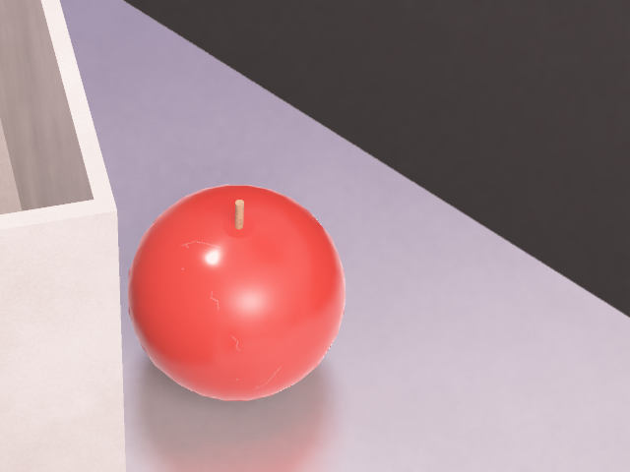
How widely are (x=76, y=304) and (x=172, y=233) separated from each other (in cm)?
12.9

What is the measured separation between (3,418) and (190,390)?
5.47 inches

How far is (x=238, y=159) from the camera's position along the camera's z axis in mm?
696

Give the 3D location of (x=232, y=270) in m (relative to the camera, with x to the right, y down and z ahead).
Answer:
(-0.023, 0.010, 0.589)

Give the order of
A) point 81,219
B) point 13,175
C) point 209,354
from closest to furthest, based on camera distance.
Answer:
point 81,219 < point 209,354 < point 13,175

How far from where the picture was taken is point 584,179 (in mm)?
1130

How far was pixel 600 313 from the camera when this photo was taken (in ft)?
2.17

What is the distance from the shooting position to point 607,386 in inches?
25.23

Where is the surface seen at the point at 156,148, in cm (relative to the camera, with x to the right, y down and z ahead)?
(-5.4, -3.0, 69.7)

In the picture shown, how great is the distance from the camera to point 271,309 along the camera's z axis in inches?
23.19

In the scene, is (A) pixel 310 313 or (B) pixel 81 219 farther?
(A) pixel 310 313

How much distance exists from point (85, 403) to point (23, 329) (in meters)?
0.04

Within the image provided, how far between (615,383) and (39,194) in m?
0.19

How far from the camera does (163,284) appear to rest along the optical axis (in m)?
0.59

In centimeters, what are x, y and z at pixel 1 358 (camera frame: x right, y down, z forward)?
(-7.3, 2.9, 48.0)

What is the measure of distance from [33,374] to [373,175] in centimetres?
23.0

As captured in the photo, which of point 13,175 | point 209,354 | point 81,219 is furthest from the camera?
point 13,175

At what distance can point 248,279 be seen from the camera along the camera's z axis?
588 millimetres

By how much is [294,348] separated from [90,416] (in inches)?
4.09

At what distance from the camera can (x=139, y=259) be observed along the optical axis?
60.7 cm

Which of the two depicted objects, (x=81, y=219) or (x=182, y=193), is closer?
(x=81, y=219)

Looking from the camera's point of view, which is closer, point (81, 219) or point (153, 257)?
point (81, 219)

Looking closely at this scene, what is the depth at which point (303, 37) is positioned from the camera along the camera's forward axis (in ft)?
4.01
